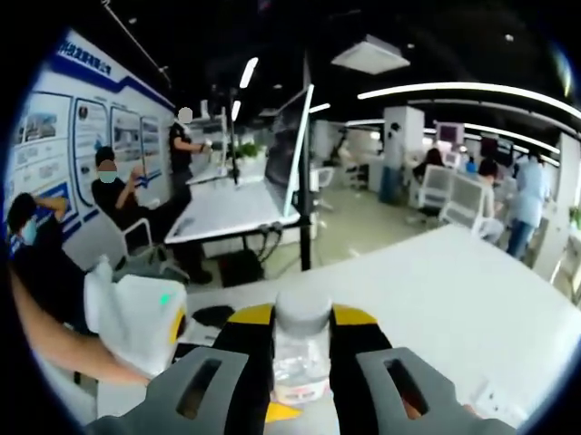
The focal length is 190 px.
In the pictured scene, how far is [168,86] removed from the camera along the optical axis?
104.53 inches

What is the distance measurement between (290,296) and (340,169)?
164.07 inches

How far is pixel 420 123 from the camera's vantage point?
382.0cm

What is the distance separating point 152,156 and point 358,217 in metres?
3.755

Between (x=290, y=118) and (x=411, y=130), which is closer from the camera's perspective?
(x=290, y=118)

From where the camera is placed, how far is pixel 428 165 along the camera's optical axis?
71.21 inches

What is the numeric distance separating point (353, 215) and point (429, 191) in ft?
3.818

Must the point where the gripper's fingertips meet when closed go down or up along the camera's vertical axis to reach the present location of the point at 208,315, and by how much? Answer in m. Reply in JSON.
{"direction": "down", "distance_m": 0.107}

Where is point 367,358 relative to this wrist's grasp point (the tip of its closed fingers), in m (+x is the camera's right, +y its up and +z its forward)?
(0.014, 0.004, -0.073)

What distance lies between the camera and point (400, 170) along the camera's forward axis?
9.618 feet

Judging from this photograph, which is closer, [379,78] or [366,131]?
[379,78]

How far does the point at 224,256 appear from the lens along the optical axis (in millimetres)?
1639

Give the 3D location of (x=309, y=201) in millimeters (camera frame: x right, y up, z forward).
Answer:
(24, 50, 496)

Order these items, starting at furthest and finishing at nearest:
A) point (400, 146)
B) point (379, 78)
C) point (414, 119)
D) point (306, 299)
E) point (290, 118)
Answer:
point (414, 119), point (379, 78), point (400, 146), point (290, 118), point (306, 299)

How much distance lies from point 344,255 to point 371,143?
142.65 inches

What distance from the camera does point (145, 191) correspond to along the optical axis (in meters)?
2.416

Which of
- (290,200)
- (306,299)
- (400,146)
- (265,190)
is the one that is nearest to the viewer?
(306,299)

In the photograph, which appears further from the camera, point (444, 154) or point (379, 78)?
point (379, 78)

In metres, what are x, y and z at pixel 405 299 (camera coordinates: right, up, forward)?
(0.217, -0.162, 0.327)

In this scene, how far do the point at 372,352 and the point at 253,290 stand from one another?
354 mm

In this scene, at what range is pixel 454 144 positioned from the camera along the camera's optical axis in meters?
2.015

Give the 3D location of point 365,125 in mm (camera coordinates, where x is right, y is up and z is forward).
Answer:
(1741, 2544, 4431)

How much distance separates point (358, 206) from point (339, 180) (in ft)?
3.997

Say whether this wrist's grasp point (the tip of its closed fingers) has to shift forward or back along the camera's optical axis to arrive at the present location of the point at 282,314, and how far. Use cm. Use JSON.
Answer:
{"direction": "back", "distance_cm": 2.9}

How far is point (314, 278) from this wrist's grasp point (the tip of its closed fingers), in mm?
295

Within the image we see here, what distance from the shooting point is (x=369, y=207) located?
302.8 cm

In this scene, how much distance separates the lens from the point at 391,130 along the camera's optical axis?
9.066 feet
